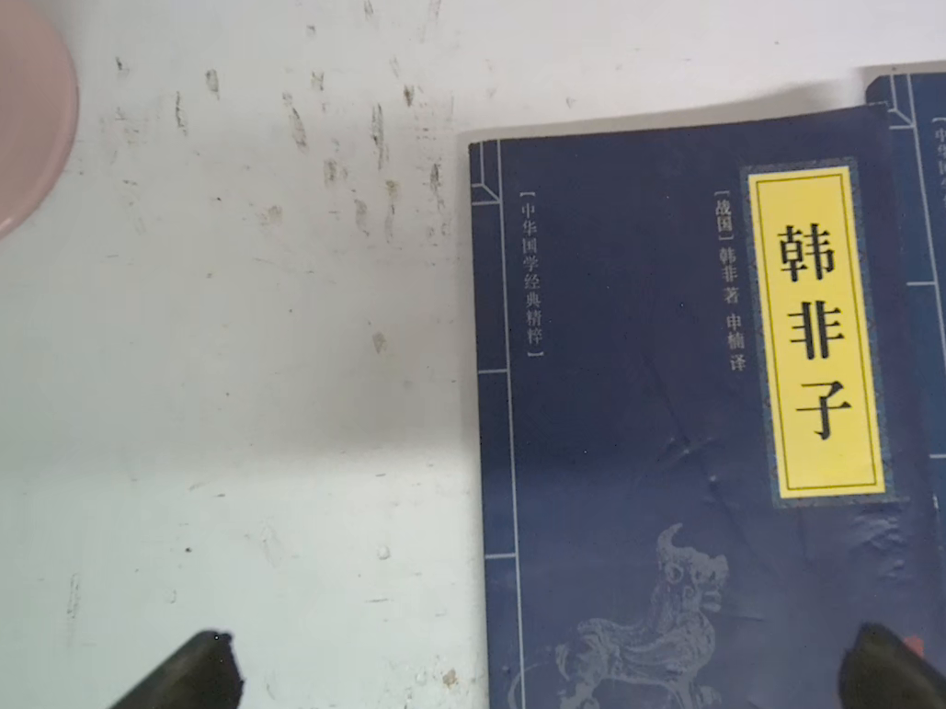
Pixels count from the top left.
L/R of the book at (709, 486) w.r.t. gripper:
right
forward TCP travel left to the book at (709, 486):
7.4 cm
